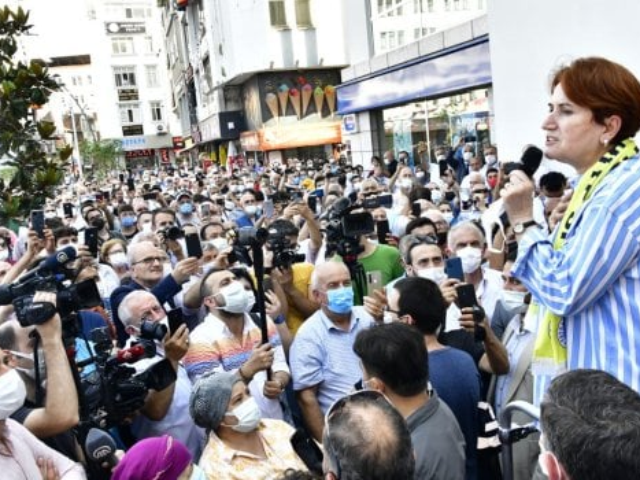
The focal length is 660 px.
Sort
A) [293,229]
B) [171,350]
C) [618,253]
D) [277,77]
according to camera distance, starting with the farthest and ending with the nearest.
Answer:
[277,77], [293,229], [171,350], [618,253]

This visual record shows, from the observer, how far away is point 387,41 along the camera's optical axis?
17.9m

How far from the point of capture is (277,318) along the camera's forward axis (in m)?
4.79

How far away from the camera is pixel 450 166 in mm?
13804

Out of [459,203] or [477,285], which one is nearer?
[477,285]

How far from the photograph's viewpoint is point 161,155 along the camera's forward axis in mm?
71061

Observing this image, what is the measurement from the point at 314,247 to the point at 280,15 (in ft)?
101

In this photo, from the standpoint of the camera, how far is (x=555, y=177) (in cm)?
313

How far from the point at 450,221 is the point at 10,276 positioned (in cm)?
482

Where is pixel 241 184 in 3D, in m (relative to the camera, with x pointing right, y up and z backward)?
(-2.08, 1.48, -17.59)

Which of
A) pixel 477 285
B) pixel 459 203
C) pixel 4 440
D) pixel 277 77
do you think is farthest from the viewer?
pixel 277 77

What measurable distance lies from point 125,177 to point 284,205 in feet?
89.8

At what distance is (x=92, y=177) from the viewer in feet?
134

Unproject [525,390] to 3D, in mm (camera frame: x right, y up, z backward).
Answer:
(1023, -747, -3295)

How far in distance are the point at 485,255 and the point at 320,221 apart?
2155 mm

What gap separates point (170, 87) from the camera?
237 ft

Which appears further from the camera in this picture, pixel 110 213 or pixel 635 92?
pixel 110 213

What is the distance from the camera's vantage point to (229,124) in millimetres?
41724

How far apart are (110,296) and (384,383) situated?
3331mm

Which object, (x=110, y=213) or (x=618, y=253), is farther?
(x=110, y=213)

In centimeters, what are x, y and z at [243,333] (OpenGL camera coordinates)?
(-50, -61, -428)

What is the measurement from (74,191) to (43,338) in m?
24.8

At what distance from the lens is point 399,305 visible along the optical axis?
11.3 feet
